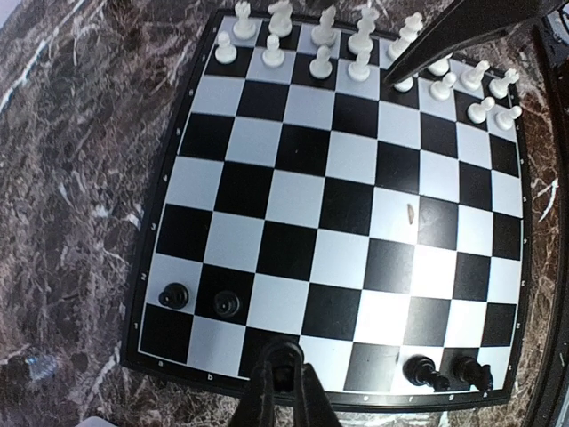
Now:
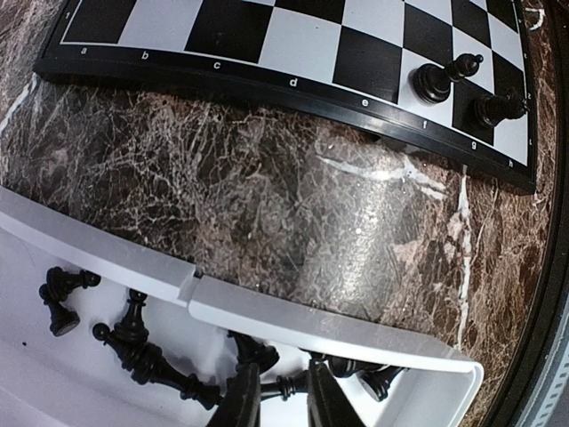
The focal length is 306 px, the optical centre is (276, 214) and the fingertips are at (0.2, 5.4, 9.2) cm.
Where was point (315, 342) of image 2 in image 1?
out of view
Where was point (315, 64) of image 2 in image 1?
[331, 379]
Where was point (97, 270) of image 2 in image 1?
out of view
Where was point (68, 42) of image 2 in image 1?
[145, 352]
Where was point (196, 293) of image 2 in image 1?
out of view
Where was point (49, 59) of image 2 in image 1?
[132, 362]
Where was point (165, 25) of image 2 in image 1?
[219, 351]
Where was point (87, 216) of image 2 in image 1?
out of view
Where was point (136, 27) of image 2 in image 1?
[197, 348]
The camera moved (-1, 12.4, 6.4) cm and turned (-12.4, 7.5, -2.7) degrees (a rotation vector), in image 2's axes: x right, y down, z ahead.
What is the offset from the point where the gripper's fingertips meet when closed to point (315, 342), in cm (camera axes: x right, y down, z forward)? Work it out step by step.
Same point in image 1: out of view, so can't triangulate
Depth ≈ 9.2 cm
Right of the camera ≈ 1.2 cm
Down from the camera ≈ 4.1 cm
From the fingertips = (right, down, depth) − fingertips = (1.2, 4.1, 9.2) − (0.2, 5.4, 9.2) = (1.0, -1.3, 0.0) cm
Between the fingers? maybe
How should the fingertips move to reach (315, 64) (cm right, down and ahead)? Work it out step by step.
Same point in image 1: (331, 379)
Lens distortion: too large to triangulate
Depth ≈ 11.7 cm
Right of the camera ≈ 1.6 cm
Down from the camera ≈ -6.3 cm
From the fingertips = (right, down, depth) − fingertips = (1.6, -6.3, 11.7) − (0.2, 5.4, 9.2) = (1.4, -11.7, 2.5) cm
Between the fingers? no
